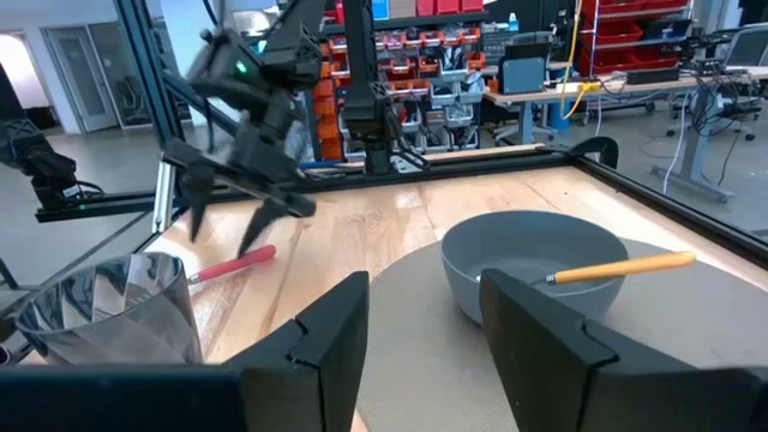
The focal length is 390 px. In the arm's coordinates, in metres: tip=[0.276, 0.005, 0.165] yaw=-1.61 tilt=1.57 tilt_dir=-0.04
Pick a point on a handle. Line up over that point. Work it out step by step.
Handle: at (234, 267)
Going straight down, the gripper lands: below the image
Gap right in the image ≈ -0.215 m
Gap up in the image ≈ 0.329 m
Image right, in the arm's axes = (cos(yaw), sin(yaw)) = (cos(-1.61), sin(-1.61)) = (-0.039, -0.999)
Image up, in the arm's axes = (-sin(yaw), cos(yaw)) = (0.999, -0.039)
Move = gap right × image right + gap up × image up = -0.215 × (-0.039, -0.999) + 0.329 × (0.999, -0.039) = (0.337, 0.202) m
New position = tip + move = (0.276, 0.005) + (0.337, 0.202) = (0.613, 0.207) m
Distance to move = √(0.337² + 0.202²) = 0.393 m
Lined up already (within 0.02 m)? 0.393 ≥ 0.02, so no
